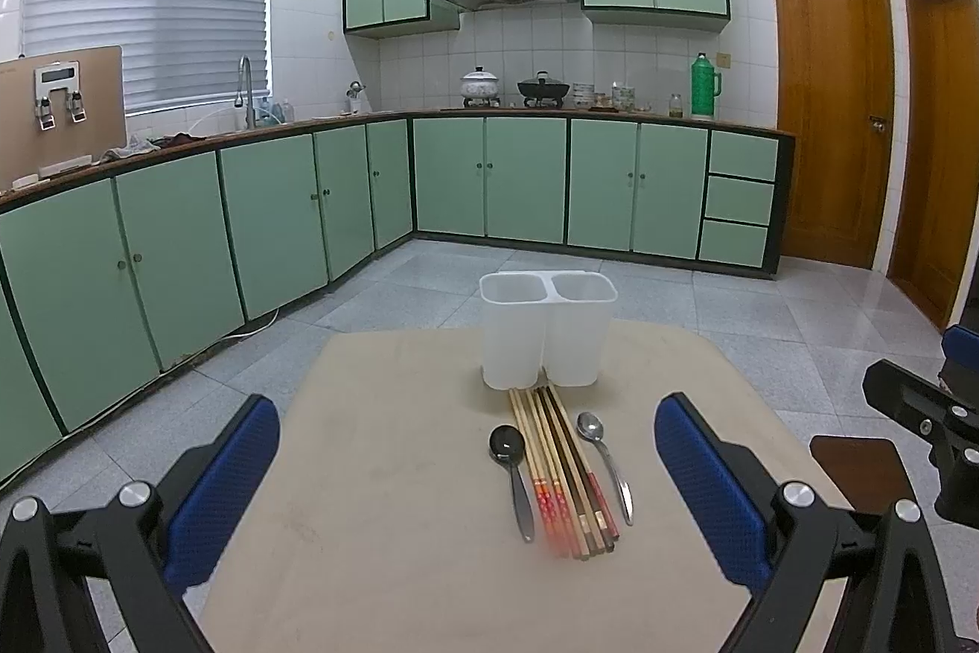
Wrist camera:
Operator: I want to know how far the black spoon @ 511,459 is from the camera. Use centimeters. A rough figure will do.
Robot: 41 centimeters
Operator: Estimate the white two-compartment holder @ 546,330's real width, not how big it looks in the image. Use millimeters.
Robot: 142 millimeters
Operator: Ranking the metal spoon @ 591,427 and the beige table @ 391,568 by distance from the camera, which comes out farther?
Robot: The metal spoon
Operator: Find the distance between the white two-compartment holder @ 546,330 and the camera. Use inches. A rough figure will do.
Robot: 19 inches
